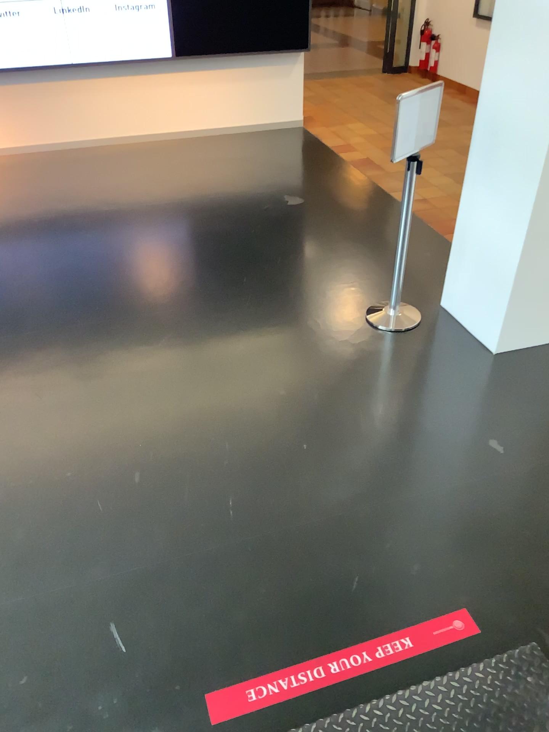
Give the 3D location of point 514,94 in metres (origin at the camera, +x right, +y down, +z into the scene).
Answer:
(1.19, -1.30, 2.98)

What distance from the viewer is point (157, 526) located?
102 inches

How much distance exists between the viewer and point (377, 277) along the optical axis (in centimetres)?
439

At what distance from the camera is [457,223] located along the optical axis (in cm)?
372

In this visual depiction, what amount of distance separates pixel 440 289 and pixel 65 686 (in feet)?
10.7

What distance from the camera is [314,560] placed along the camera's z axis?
244cm

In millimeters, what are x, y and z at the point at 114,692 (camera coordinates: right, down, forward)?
(-529, 1111, 2020)

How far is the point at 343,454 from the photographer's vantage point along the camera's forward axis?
294cm

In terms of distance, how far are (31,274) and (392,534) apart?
3274mm

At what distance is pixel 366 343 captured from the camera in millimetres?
3701

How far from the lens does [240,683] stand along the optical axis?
80.4 inches

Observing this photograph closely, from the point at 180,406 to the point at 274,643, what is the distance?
4.62ft

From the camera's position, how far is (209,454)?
2.94 metres

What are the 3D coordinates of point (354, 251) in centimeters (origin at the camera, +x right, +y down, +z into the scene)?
(63, -83, 474)

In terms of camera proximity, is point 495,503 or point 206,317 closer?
point 495,503

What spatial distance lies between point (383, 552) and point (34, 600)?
1.37 metres

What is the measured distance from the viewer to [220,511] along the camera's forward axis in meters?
2.65

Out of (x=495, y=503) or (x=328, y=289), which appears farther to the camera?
(x=328, y=289)

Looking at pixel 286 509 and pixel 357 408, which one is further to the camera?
pixel 357 408

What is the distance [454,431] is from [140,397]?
5.44 feet

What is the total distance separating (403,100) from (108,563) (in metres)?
2.80

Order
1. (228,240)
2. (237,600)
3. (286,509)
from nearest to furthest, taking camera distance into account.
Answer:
1. (237,600)
2. (286,509)
3. (228,240)

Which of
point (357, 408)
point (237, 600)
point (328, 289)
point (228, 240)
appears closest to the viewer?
point (237, 600)
